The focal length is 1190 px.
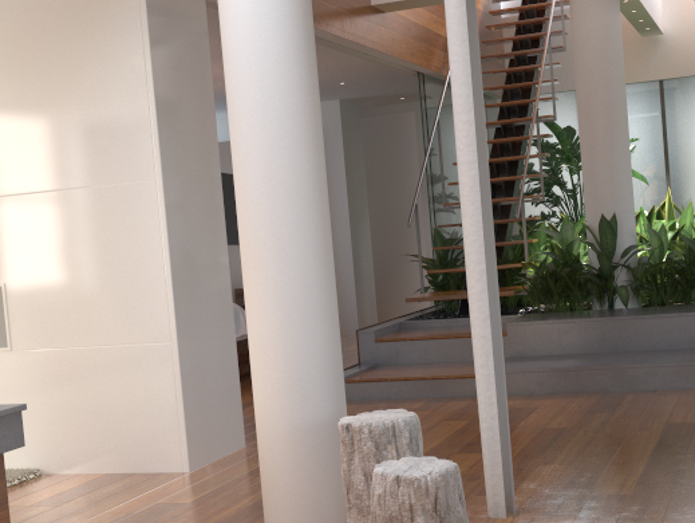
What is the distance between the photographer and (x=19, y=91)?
5.56 m

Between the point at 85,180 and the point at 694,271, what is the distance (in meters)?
4.05

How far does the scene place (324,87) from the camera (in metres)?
10.8

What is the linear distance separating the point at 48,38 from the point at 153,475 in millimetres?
2051

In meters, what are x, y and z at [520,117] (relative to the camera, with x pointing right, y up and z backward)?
(1.48, 1.23, -10.17)

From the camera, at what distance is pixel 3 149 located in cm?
560

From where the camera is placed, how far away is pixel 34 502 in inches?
197

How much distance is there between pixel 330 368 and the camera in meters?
4.13

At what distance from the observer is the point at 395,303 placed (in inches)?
515

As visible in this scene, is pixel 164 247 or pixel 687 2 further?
pixel 687 2

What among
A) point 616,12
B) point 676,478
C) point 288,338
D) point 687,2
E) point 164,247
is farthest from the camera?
point 687,2

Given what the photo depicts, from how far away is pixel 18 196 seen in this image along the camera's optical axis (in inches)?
220

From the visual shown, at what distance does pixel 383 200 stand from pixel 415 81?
240cm

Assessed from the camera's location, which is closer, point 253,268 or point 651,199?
point 253,268

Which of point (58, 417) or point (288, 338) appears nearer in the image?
point (288, 338)

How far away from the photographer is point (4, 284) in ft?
18.5

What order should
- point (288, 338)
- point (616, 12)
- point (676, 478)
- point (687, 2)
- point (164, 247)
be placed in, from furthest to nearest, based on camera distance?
point (687, 2)
point (616, 12)
point (164, 247)
point (676, 478)
point (288, 338)

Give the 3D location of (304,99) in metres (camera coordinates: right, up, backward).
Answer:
(-0.15, 0.56, -4.11)

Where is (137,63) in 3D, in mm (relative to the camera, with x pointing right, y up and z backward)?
(-938, 881, -5339)

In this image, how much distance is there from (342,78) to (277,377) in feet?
21.3

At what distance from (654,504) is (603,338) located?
328 centimetres

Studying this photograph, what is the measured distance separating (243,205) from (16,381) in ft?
6.83

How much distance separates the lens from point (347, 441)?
3.77 meters
